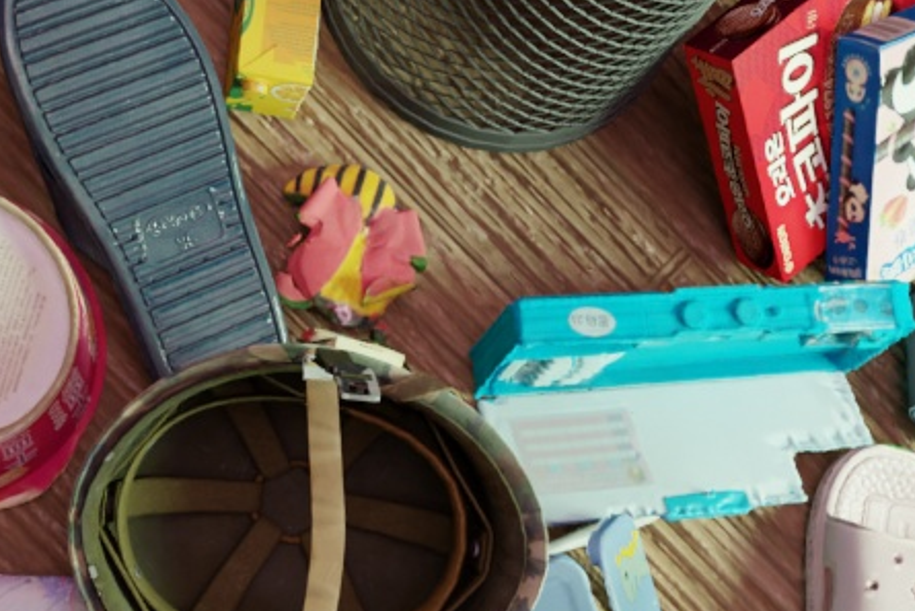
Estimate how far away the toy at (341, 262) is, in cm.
102.6
